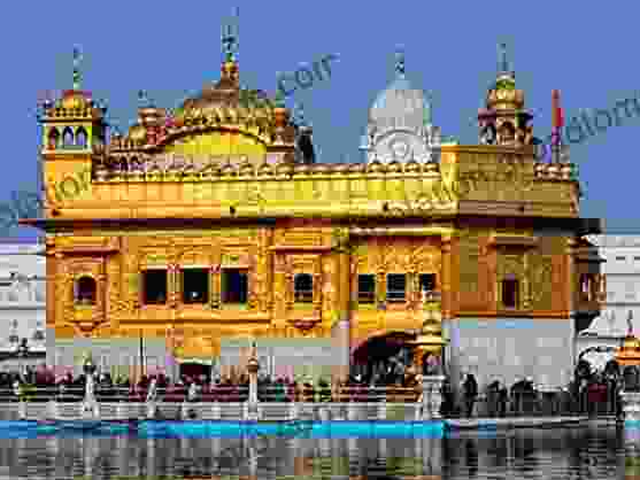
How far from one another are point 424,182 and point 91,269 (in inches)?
308

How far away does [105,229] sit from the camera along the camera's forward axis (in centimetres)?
4690

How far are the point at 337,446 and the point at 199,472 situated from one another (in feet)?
20.9

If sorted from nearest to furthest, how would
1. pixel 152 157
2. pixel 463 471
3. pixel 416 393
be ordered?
pixel 463 471
pixel 416 393
pixel 152 157

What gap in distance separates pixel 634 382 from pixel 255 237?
8905 millimetres

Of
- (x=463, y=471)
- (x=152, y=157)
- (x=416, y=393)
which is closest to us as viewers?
(x=463, y=471)

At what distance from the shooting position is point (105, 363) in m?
46.9

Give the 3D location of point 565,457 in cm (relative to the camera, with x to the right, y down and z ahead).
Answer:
(400, 354, 3408)

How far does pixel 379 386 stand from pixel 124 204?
8.48m

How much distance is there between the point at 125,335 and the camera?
153 ft

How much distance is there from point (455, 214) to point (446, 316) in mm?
2181

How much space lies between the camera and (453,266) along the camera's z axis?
44.5m

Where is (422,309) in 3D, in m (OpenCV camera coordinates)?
(2.19, 1.49, 44.93)

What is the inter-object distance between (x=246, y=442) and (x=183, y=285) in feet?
29.7

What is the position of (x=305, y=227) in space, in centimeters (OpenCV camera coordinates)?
(-33, -26, 4566)

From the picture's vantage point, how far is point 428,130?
7647cm

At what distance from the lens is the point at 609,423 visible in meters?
43.7

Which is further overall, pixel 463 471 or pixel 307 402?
pixel 307 402

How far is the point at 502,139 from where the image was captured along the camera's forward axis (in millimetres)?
50474

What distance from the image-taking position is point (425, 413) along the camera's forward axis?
4012 cm

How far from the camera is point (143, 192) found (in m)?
46.8

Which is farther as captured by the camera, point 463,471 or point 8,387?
point 8,387

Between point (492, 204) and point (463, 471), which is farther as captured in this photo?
point (492, 204)
